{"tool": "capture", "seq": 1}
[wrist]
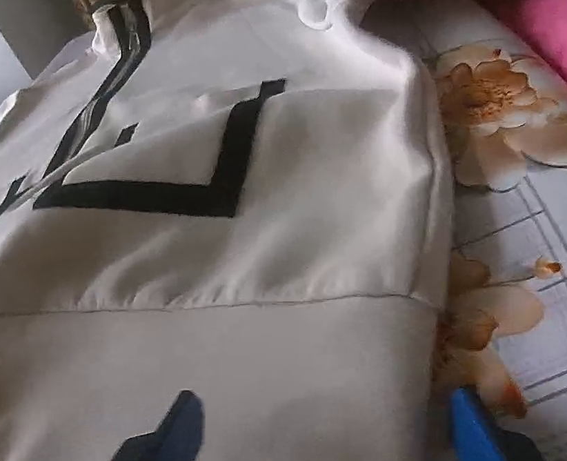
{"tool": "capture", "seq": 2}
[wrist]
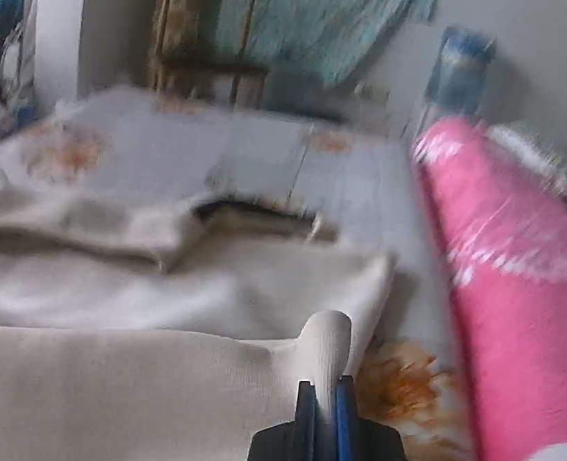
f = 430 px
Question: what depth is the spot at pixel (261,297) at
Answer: 11.0 inches.

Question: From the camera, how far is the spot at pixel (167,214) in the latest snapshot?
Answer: 12.5 inches.

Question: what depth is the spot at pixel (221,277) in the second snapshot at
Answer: 11.3 inches.

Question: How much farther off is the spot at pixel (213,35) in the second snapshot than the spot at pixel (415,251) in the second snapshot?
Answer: 62.0 inches.

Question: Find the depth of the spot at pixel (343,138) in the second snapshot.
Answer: 26.8 inches.

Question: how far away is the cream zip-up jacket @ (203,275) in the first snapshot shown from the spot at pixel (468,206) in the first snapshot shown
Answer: 4.3 inches.

